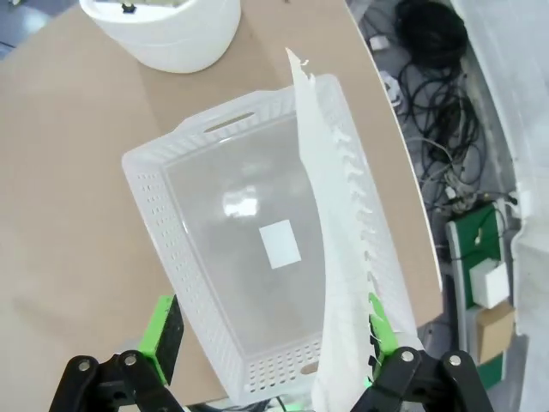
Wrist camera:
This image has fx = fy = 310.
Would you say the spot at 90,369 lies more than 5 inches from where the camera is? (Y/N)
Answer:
N
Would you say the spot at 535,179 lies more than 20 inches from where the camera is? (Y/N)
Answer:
Y
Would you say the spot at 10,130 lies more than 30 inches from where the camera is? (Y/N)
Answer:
N
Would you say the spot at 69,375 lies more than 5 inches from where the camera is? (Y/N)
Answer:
N
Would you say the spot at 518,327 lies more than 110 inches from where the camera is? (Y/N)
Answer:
N
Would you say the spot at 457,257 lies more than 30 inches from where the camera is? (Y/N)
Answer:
Y
